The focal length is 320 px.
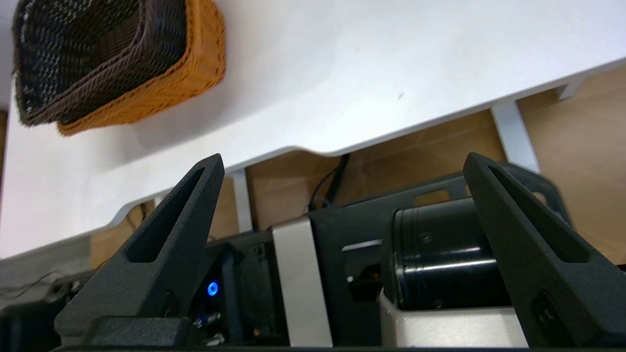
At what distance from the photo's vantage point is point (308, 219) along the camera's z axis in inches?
13.69

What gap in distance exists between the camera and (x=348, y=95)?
1.209 ft

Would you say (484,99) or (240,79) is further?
(240,79)

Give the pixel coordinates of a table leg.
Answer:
[511,132]

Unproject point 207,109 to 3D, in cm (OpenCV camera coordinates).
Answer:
(-15.8, -10.3, 47.1)

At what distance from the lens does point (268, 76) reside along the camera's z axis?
428mm

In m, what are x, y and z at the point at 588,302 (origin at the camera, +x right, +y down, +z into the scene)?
(0.057, 0.026, 0.065)

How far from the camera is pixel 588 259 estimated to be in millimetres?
76

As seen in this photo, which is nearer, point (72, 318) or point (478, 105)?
point (72, 318)

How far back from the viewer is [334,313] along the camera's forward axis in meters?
0.320

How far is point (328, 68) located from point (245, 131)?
13.9cm

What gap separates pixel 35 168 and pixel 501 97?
878 mm

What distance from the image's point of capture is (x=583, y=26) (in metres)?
0.275

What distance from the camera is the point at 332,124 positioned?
1.215ft

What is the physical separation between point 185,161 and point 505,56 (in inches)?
16.71

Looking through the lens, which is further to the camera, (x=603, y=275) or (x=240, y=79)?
(x=240, y=79)

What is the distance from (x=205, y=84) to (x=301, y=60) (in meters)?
0.144

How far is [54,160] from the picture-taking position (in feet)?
2.148
